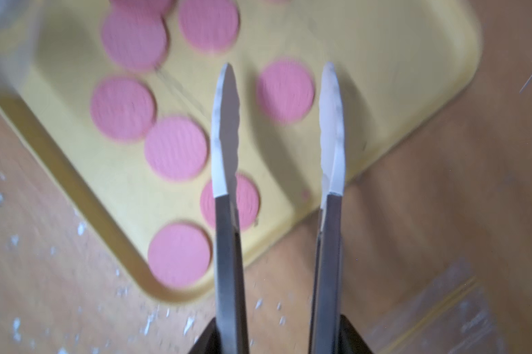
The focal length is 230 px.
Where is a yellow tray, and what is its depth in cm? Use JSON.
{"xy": [401, 46], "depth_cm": 17.9}
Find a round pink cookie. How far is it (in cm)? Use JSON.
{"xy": [178, 248], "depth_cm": 16.5}
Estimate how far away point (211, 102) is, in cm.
16.6
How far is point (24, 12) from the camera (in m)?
0.152
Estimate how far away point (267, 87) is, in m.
0.169
